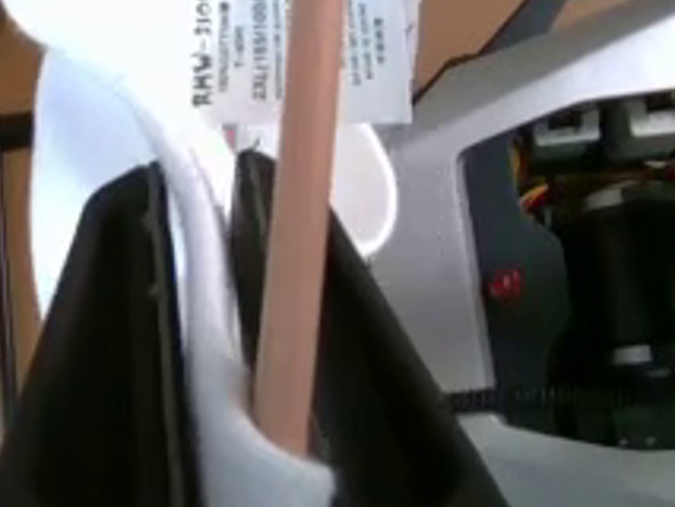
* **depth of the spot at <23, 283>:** 48.0 inches
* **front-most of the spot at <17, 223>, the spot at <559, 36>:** The spot at <559, 36>
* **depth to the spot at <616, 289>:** 41.2 inches
